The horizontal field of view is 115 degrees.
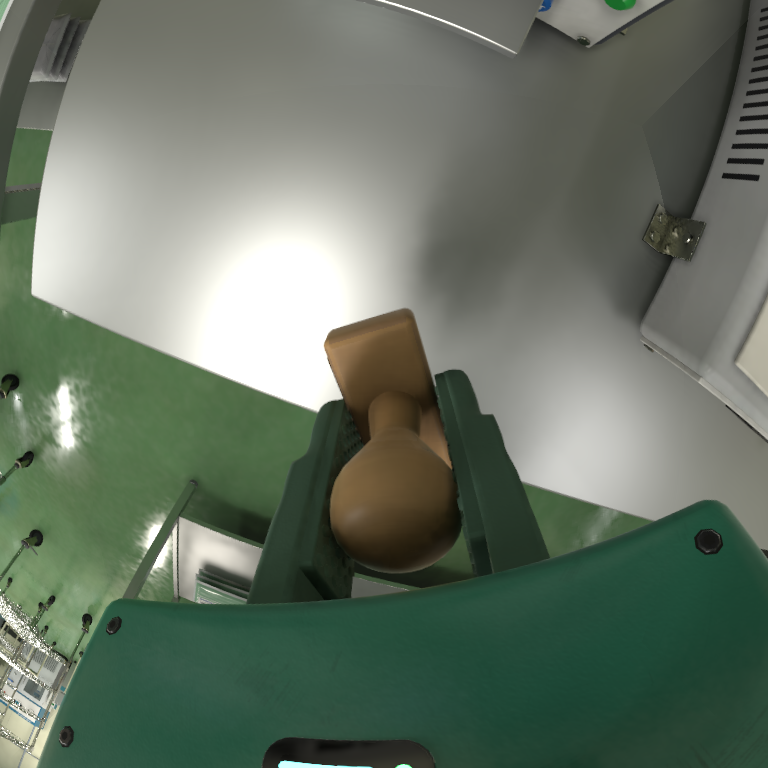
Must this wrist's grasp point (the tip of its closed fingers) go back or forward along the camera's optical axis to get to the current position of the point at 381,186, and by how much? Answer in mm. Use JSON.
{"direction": "forward", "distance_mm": 42}

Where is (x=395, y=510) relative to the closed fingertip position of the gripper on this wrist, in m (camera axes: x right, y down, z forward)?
(-0.003, 0.021, -0.074)

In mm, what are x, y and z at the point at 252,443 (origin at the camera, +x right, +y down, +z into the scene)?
(-474, 214, 1309)

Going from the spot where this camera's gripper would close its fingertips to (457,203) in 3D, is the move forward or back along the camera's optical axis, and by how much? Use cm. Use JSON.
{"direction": "forward", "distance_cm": 4.5}

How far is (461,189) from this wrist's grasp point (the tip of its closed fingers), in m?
0.124

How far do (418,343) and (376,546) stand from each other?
2.52 inches

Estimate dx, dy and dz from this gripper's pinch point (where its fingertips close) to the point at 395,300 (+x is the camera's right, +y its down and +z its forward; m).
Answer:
(0.001, -0.052, 0.071)

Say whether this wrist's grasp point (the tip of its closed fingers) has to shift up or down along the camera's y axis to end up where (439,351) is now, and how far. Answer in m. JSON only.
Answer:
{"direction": "up", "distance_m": 0.024}

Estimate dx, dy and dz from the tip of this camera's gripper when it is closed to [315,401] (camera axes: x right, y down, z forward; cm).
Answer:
(-5.0, 0.8, 10.2)

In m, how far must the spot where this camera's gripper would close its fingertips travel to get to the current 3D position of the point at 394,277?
0.092

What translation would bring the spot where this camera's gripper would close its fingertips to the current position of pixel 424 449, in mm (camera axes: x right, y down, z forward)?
(4, 11, -60)

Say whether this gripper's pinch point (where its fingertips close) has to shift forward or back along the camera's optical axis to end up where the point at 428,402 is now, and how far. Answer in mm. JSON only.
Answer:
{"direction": "back", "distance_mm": 22}

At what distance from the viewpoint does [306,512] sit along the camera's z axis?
3.26 inches

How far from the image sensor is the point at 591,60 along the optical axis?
143 mm

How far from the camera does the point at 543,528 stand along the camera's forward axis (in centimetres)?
148.7

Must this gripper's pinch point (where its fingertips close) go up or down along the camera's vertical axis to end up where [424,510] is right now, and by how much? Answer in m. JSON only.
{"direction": "down", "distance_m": 0.021}

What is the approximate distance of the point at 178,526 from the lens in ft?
4.222

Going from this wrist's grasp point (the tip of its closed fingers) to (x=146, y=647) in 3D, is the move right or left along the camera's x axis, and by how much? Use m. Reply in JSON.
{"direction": "left", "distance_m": 0.043}
